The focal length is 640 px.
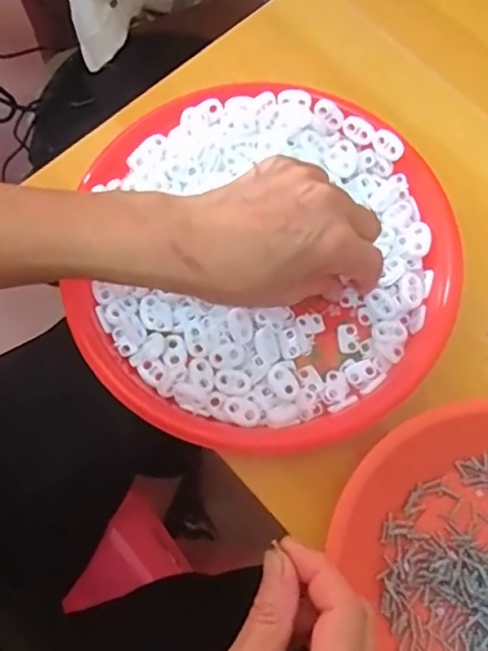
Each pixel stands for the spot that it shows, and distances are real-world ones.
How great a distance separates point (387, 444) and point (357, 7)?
13.07 inches

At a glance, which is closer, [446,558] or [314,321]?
[446,558]

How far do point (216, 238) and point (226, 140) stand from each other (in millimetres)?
119

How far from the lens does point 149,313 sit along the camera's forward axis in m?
0.396

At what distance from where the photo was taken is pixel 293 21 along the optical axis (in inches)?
18.94

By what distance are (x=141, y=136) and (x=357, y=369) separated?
206 mm

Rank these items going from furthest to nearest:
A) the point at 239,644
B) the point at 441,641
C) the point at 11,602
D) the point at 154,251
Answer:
1. the point at 11,602
2. the point at 441,641
3. the point at 154,251
4. the point at 239,644

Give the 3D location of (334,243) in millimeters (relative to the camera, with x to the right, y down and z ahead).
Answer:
(46, -42, 323)

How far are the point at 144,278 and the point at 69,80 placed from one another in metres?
0.488

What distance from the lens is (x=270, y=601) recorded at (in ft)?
0.963

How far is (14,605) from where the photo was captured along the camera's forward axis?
1.919ft

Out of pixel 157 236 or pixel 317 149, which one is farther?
pixel 317 149

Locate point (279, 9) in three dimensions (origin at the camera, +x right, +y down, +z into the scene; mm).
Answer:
(26, -238, 476)

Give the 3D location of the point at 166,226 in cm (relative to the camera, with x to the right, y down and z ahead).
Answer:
(-3.8, -4.9, 31.7)

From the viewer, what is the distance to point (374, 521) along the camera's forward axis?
0.363m

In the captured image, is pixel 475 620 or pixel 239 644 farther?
pixel 475 620

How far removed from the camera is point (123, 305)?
1.303 feet

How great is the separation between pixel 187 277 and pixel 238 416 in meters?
0.099

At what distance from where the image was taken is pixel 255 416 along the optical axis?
37.8 centimetres

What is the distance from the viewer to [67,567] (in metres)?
0.605

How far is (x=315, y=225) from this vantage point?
12.59 inches

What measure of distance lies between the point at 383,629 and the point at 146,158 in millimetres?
311

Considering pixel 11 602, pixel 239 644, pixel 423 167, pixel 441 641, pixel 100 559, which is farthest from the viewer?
pixel 11 602
